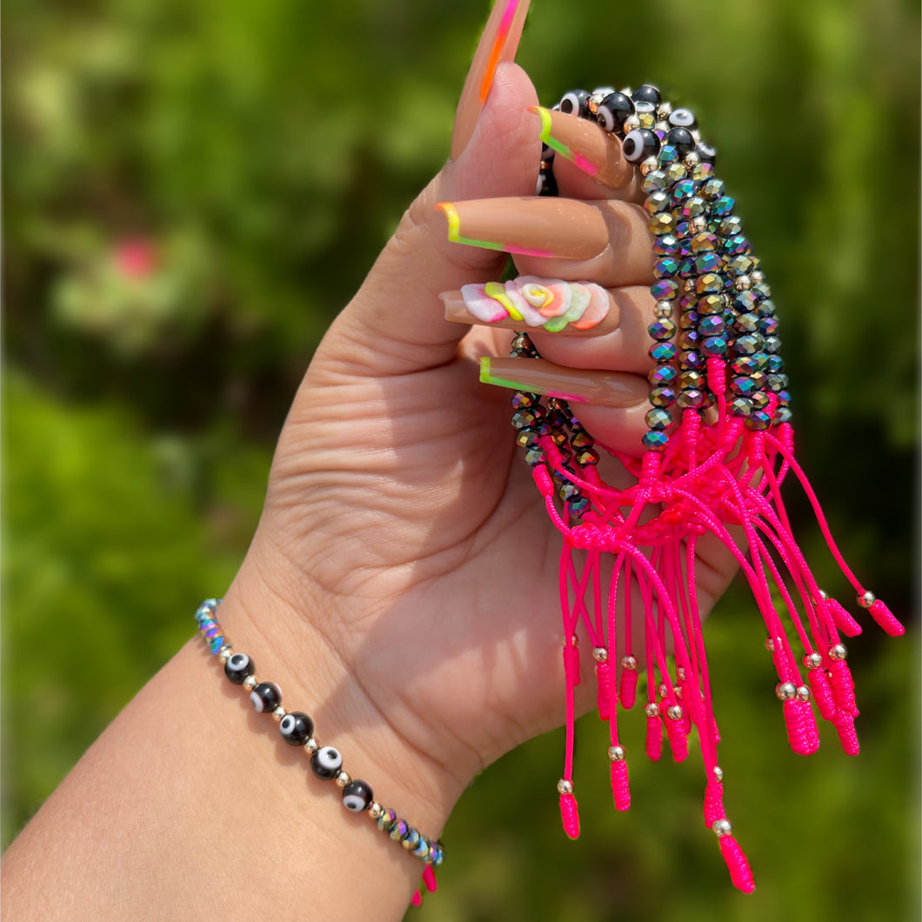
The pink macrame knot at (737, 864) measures 0.4 centimeters across.
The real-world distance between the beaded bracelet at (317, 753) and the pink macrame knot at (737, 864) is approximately 8.3 centimeters.
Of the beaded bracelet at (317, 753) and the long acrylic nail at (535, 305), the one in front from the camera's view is the long acrylic nail.
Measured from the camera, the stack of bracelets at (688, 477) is 23.0 centimeters away.
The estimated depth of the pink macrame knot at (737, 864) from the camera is 22.1 centimeters.
